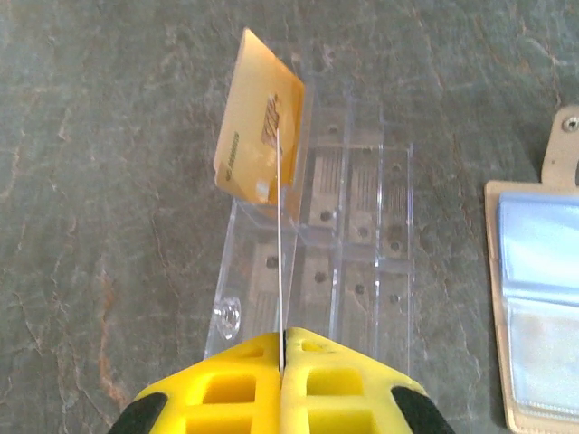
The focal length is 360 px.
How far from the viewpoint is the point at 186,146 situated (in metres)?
0.294

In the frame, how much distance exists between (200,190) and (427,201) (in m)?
0.171

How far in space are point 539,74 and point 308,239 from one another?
24.0 cm

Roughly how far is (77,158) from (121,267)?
11.1 cm

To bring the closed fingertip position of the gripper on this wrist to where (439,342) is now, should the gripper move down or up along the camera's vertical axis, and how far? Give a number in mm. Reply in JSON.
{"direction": "down", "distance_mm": 44}

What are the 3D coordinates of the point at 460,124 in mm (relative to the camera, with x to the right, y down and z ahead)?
(139, -75, 281)

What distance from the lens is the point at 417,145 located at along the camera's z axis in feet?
0.910

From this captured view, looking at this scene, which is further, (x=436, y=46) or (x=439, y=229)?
(x=436, y=46)

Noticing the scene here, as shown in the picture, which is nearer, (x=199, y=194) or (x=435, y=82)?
(x=199, y=194)

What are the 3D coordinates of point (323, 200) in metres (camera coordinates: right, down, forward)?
(0.028, -0.013, 0.265)

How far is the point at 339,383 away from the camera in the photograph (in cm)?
7.2

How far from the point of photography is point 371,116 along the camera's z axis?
0.291 m

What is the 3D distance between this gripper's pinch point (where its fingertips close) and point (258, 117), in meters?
0.120

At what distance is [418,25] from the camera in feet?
1.064

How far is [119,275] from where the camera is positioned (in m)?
0.257

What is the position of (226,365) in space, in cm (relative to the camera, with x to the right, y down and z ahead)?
(-1.2, 3.0, 7.2)

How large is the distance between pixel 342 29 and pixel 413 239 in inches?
8.29

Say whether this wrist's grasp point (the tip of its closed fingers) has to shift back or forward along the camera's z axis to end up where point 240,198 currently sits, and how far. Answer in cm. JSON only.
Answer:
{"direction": "forward", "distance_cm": 6.5}

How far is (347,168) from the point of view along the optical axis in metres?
0.274

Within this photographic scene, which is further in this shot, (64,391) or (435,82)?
(435,82)

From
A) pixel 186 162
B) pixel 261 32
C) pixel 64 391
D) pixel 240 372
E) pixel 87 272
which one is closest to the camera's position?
pixel 240 372

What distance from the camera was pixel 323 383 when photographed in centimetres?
7.2

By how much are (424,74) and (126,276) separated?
0.290 m

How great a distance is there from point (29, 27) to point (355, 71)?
0.340 meters

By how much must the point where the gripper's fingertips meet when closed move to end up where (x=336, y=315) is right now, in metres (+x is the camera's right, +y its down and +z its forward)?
(0.033, 0.029, 0.140)

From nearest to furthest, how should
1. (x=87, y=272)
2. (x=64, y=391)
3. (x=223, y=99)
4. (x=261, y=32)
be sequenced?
(x=64, y=391) → (x=87, y=272) → (x=223, y=99) → (x=261, y=32)

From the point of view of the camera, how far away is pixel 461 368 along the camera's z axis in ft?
0.709
